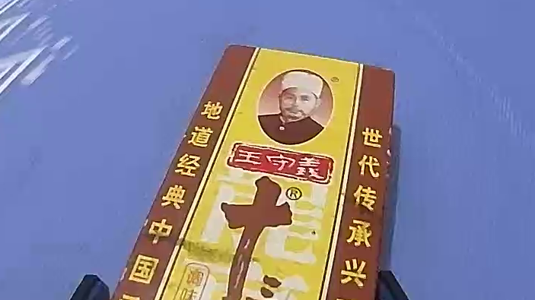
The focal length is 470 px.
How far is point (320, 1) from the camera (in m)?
0.22
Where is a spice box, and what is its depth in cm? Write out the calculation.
Pixel: (260, 247)
Edge pixels: (151, 207), (373, 279)
Apparent size = √((373 - 151)² + (279 - 207)²) = 233 px
Actual size ≈ 5.7 cm
Distance from the camera = focal length · actual size / apparent size = 470 · 5.7 / 233 = 11.5 cm
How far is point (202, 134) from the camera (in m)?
0.13
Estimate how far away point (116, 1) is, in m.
0.24
